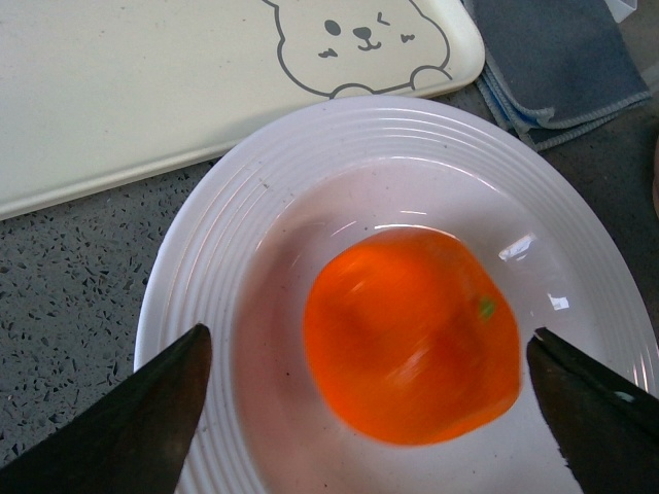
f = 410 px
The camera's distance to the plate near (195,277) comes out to 14 cm.
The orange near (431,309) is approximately 7 cm in width.
